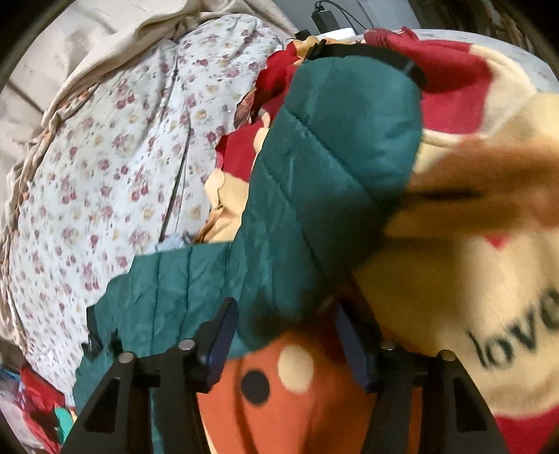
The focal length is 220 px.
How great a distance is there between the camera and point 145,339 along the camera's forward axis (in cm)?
20.4

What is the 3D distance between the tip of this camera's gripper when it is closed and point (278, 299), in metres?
0.019

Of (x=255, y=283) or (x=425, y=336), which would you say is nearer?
(x=425, y=336)

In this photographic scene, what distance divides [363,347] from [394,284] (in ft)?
0.150

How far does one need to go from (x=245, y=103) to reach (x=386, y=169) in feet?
1.171

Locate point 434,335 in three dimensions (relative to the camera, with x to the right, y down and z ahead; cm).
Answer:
(7.8, 4.5, 8.2)

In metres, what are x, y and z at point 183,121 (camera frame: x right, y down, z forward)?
(-0.198, -0.256, 0.349)

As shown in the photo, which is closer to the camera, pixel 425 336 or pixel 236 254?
pixel 425 336

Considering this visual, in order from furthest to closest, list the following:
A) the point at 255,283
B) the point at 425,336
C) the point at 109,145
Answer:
the point at 109,145 > the point at 255,283 > the point at 425,336

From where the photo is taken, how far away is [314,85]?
3.72 inches

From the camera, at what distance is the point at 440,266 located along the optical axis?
0.079 metres

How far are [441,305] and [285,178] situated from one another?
11.8 centimetres

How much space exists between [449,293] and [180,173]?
0.429 meters

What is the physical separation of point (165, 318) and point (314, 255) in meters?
0.198

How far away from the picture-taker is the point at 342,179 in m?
0.093

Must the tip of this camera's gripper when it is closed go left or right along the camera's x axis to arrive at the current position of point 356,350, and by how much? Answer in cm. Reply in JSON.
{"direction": "right", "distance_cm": 3.0}

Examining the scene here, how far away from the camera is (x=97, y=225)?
0.358m

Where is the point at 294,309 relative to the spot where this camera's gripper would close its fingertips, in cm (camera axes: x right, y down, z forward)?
(0.8, 0.6, 1.2)

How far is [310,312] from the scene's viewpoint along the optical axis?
5.56 inches

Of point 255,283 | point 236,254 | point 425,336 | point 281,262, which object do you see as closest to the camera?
point 425,336

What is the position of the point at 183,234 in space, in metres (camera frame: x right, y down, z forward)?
(-0.188, -0.026, 0.382)

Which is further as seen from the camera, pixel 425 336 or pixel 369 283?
pixel 369 283

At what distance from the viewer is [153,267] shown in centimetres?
25.4

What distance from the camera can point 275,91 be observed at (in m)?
0.252

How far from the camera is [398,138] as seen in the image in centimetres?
6.6

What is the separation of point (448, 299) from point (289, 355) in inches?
5.06

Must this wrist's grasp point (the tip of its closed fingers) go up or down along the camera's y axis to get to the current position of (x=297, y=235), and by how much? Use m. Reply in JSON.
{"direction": "up", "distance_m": 0.044}
